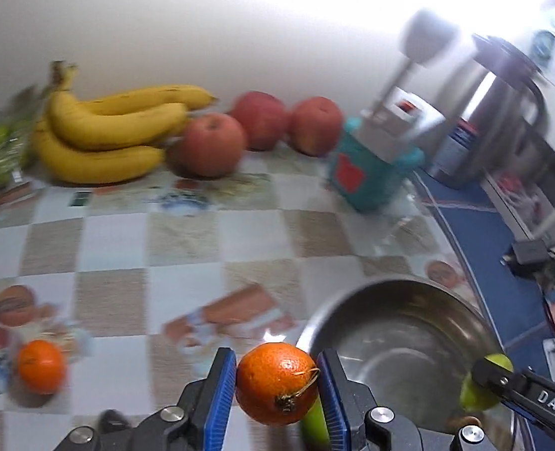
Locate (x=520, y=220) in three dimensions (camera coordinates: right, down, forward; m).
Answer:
(0.475, -0.032, 0.469)

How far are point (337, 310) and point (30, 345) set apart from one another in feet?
0.76

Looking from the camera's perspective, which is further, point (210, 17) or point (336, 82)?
point (336, 82)

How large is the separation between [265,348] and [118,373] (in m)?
0.14

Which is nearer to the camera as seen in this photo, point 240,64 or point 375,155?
point 375,155

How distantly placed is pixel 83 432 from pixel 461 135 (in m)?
0.52

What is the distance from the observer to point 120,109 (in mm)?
299

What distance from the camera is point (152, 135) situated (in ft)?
0.97

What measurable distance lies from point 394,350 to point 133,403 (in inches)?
8.73

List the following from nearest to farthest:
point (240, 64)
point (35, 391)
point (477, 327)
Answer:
point (35, 391), point (477, 327), point (240, 64)

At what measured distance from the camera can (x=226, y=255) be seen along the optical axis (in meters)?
0.27

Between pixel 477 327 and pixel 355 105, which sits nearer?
pixel 477 327

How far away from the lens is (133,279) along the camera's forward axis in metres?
0.24

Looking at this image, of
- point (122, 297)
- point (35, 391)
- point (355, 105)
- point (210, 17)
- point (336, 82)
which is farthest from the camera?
point (355, 105)

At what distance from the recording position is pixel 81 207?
270 millimetres

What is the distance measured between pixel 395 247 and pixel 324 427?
0.23 metres

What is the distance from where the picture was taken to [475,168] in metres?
0.45

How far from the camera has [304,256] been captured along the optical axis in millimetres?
289

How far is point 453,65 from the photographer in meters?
0.41

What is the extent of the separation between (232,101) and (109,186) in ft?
0.68

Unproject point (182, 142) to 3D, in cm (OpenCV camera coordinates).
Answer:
(-9.9, -9.0, 30.9)

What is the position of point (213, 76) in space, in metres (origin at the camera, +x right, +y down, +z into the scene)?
(-0.084, -0.206, 0.379)

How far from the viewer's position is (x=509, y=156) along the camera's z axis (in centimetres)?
58.3
